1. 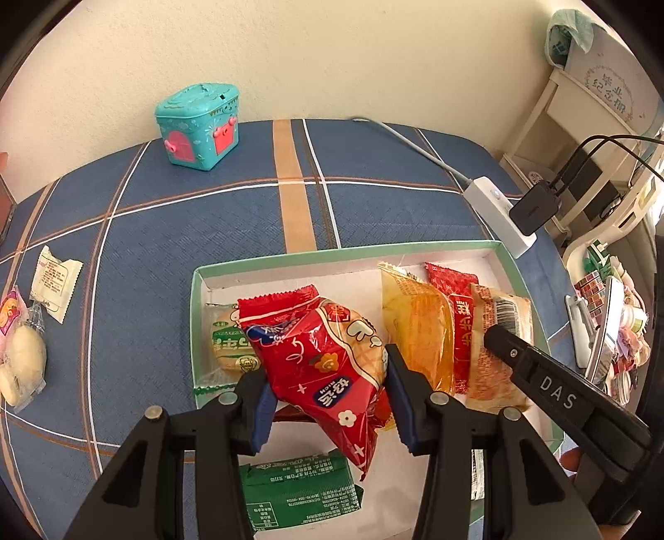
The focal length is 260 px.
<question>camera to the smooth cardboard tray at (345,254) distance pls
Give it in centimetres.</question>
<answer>roughly 19.3 cm</answer>
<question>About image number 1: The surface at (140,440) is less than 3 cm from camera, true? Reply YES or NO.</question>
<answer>NO</answer>
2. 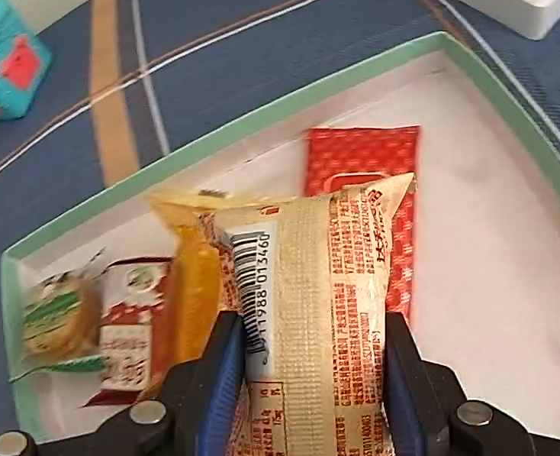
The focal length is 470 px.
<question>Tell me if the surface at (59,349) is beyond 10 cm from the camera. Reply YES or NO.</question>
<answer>YES</answer>
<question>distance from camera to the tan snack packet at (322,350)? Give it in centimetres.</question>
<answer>roughly 10.3 cm</answer>
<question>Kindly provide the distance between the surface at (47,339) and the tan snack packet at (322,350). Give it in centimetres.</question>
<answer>roughly 17.7 cm</answer>
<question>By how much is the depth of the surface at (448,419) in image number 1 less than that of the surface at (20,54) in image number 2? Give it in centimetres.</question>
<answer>26.8 cm</answer>
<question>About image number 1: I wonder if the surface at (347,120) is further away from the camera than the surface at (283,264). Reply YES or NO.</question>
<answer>YES</answer>
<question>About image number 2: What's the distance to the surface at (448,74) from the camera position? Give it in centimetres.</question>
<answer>roughly 24.4 cm</answer>
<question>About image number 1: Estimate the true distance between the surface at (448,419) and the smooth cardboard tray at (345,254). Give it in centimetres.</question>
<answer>roughly 14.7 cm</answer>
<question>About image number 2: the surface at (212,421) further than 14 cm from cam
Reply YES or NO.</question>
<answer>NO</answer>
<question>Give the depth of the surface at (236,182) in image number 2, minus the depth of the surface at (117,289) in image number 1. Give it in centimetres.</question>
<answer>9.3 cm</answer>
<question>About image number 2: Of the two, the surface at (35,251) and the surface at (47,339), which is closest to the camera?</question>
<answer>the surface at (47,339)</answer>
